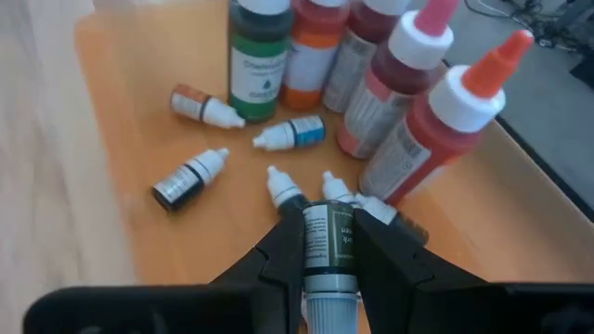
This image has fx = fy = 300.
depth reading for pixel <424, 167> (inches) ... 5.9
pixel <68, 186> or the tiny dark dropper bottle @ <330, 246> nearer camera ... tiny dark dropper bottle @ <330, 246>
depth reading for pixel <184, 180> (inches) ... 6.4
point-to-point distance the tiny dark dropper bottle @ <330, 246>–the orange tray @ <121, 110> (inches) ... 7.0
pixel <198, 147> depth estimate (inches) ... 7.7
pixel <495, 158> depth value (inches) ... 9.5
